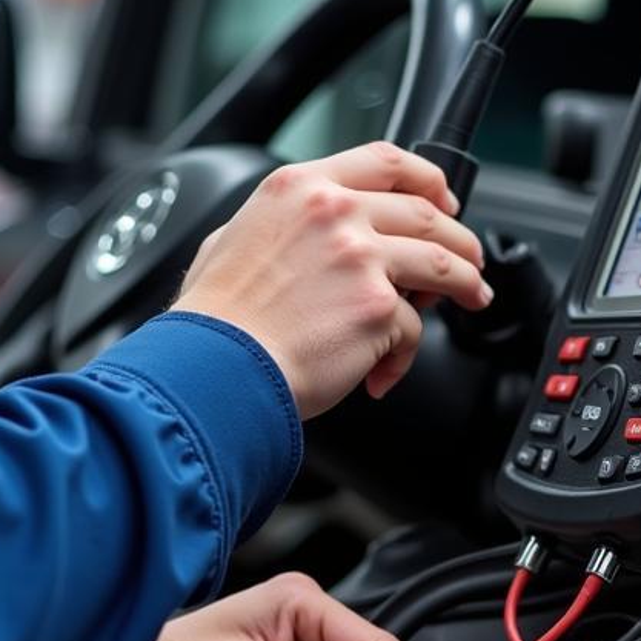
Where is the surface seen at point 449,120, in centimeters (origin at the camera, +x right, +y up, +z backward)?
(8, 12, -120)

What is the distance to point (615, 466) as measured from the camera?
3.44 ft

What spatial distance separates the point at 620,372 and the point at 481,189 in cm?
57

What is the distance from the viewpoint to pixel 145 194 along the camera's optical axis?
4.63ft

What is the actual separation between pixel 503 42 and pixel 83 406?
437 mm

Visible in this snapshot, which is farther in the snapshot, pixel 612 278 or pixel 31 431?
pixel 612 278

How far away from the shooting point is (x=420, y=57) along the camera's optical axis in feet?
4.19

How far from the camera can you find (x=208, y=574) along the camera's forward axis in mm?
926

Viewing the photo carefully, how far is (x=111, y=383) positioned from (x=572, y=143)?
2.00ft

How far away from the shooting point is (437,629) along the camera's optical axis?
3.96 feet

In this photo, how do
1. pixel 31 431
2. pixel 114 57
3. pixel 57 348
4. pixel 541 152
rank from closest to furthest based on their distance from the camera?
pixel 31 431 → pixel 57 348 → pixel 541 152 → pixel 114 57

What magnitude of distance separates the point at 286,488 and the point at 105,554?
14 centimetres

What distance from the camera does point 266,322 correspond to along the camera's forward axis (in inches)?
39.0

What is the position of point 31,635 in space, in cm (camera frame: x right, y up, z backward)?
(-12, -13, -83)

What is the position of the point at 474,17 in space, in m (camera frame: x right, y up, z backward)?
(0.10, 0.20, -1.31)

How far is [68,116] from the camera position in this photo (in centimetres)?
282

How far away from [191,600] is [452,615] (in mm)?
291

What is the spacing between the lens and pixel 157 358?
3.12 feet

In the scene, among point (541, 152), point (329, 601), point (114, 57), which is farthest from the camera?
point (114, 57)

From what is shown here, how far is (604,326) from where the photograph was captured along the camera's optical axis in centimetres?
115

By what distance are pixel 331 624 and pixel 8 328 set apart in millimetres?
661

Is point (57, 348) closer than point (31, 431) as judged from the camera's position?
No

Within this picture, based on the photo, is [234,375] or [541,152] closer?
[234,375]
